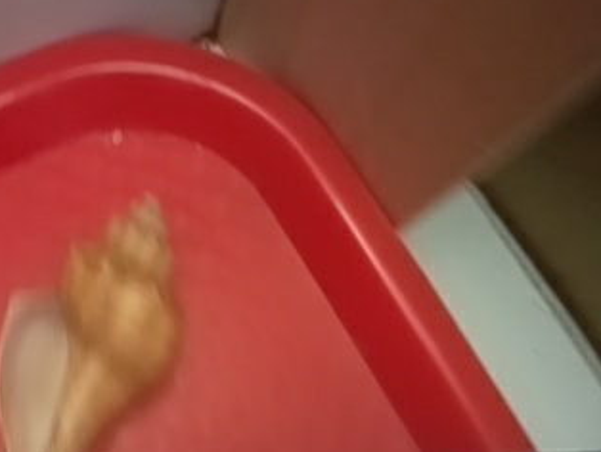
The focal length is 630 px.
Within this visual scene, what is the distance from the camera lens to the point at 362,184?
0.153 m

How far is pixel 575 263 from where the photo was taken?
0.174 metres

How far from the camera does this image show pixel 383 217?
0.151m

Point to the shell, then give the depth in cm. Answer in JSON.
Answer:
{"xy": [75, 374], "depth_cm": 11.5}

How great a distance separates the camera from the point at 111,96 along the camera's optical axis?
15.3 cm

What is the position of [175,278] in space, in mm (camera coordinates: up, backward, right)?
(-12, -148, -29)

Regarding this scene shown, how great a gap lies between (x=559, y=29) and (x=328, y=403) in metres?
0.088

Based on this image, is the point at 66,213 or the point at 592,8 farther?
the point at 66,213

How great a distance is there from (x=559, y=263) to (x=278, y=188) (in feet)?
0.254

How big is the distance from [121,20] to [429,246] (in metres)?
0.098

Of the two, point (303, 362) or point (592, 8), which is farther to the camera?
point (303, 362)

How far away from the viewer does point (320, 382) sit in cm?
14.9

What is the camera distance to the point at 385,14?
127 mm

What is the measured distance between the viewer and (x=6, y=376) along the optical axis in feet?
0.380

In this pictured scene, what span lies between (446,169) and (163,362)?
0.224 ft

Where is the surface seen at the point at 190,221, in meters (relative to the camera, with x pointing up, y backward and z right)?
(0.002, -0.156, -0.026)

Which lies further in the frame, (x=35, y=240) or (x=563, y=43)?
(x=35, y=240)

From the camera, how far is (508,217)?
184 millimetres
